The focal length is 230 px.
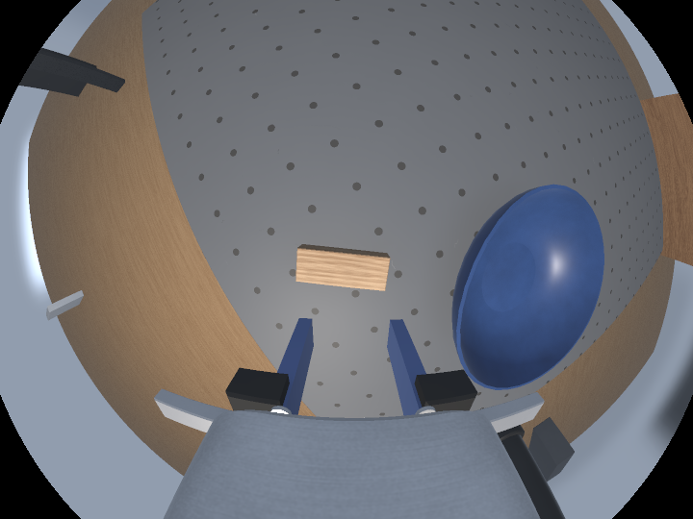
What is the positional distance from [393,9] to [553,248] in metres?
0.315

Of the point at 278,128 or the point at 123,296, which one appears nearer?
the point at 278,128

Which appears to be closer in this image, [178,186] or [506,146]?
[506,146]

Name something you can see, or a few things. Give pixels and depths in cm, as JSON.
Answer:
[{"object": "block", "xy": [342, 267], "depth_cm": 18.7}, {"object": "bowl", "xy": [527, 286], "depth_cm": 20.2}]

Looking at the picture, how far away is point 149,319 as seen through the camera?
1127 millimetres

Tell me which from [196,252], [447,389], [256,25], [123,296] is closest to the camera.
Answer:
[447,389]

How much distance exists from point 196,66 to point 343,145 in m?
0.211

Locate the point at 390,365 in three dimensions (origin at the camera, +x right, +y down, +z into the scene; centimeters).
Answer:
(4.8, 11.6, 23.2)

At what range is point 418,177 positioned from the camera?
0.611 ft

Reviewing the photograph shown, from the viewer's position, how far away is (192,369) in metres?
1.197

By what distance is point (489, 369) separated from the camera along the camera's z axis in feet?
0.588

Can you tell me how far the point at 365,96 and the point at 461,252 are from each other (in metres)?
0.169

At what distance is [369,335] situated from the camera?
22.3 cm

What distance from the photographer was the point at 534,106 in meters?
0.157

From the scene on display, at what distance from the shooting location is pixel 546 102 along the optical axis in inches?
6.03

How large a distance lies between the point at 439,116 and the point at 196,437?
109.09 inches

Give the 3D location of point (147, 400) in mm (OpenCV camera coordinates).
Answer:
(-1990, 1412, 1389)

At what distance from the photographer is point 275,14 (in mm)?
144
